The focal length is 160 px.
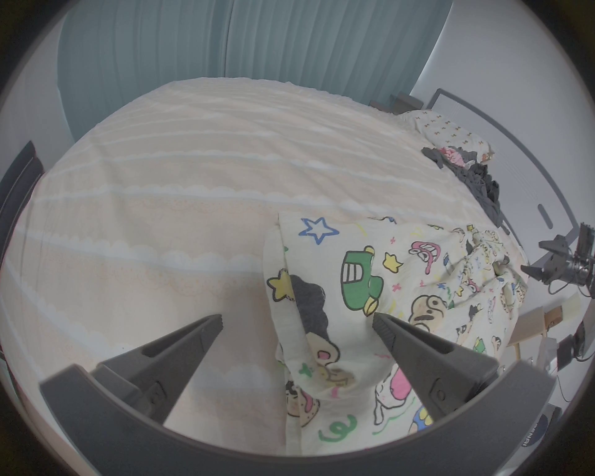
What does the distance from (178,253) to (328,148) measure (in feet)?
0.89

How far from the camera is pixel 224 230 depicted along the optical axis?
0.431 feet

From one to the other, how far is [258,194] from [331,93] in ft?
5.00

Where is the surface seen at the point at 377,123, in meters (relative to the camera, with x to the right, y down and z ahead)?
(0.316, -0.443, 0.501)

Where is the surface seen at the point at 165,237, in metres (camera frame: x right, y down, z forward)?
(-0.111, -0.001, 0.114)

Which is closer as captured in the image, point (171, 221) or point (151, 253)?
point (151, 253)

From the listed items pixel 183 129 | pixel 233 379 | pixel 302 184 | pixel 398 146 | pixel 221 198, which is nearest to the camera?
pixel 233 379

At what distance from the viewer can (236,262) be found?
0.387 feet

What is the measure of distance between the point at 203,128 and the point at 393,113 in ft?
4.80

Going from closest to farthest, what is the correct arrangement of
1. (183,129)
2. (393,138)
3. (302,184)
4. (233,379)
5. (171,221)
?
(233,379) → (171,221) → (302,184) → (183,129) → (393,138)

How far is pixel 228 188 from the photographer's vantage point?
15.8 cm

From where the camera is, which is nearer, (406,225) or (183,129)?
(406,225)

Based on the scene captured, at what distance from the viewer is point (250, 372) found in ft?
0.26

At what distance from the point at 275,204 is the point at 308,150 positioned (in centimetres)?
13.7

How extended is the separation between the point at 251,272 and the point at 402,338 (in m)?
0.10

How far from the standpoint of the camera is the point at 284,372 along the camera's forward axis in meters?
0.08

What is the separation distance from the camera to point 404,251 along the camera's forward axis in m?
0.14

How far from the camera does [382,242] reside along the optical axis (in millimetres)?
133

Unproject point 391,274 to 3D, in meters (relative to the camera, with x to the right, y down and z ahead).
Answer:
(0.081, 0.031, 0.122)

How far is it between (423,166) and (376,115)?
1.893 feet

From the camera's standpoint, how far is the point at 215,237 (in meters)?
0.12

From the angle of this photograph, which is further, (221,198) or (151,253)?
(221,198)

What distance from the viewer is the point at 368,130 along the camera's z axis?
408 mm
